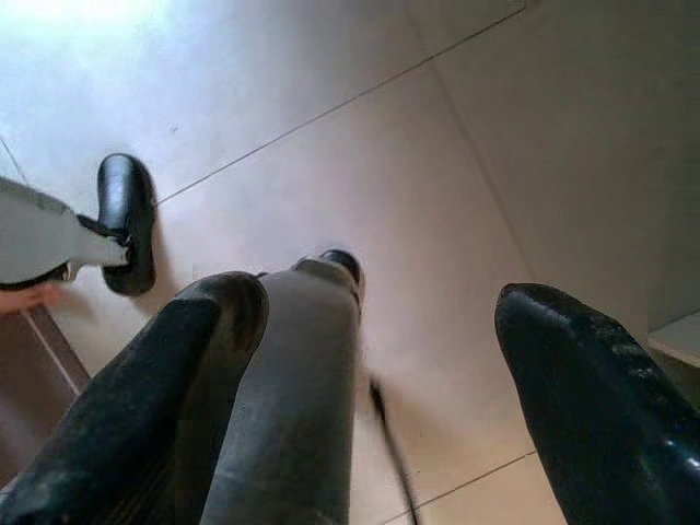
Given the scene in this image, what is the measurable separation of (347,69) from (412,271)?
281 mm

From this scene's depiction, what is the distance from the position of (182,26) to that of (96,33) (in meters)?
0.114

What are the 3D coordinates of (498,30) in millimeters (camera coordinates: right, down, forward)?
(191, -294, 572)

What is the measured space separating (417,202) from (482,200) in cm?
8.8

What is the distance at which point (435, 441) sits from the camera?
0.636m

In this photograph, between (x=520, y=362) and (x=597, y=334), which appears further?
(x=520, y=362)

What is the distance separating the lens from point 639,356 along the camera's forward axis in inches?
2.56

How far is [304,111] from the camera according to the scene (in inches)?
22.92

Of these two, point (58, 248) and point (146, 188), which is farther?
point (146, 188)

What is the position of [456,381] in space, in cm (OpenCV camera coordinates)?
(15.0, 17.5, 62.4)

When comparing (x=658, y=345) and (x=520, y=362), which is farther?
(x=658, y=345)

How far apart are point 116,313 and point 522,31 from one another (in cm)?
66.2

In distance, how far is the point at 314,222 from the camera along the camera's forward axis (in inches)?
23.39

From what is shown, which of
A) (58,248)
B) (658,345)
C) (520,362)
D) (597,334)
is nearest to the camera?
(597,334)

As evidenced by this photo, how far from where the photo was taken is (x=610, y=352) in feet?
0.214

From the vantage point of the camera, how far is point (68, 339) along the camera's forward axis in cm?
61.4

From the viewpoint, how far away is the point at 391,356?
61.8 centimetres

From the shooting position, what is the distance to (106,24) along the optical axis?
582 mm

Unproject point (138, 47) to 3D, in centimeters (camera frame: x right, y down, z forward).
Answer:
(-28.0, -27.7, 58.2)

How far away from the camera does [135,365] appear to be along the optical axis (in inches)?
2.42

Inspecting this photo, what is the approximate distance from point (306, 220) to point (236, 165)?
0.386 feet

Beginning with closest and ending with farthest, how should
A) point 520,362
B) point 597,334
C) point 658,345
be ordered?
point 597,334
point 520,362
point 658,345

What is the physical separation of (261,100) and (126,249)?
0.865ft
